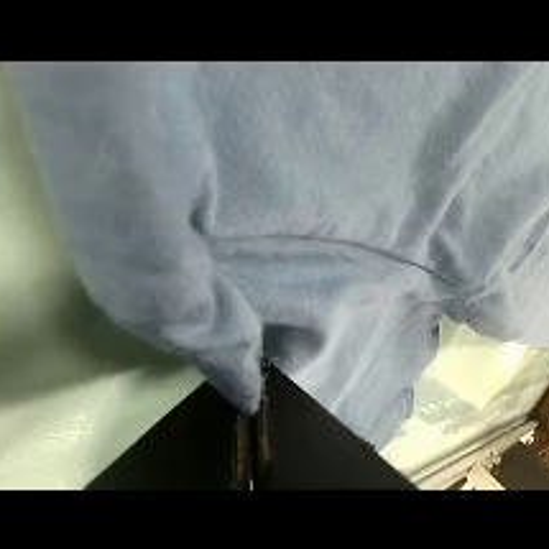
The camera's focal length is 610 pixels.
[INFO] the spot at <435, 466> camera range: 0.484 m.
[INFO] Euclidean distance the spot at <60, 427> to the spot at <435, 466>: 0.399 m.
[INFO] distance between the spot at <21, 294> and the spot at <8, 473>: 0.053 m.
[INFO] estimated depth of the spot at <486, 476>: 0.560 m.
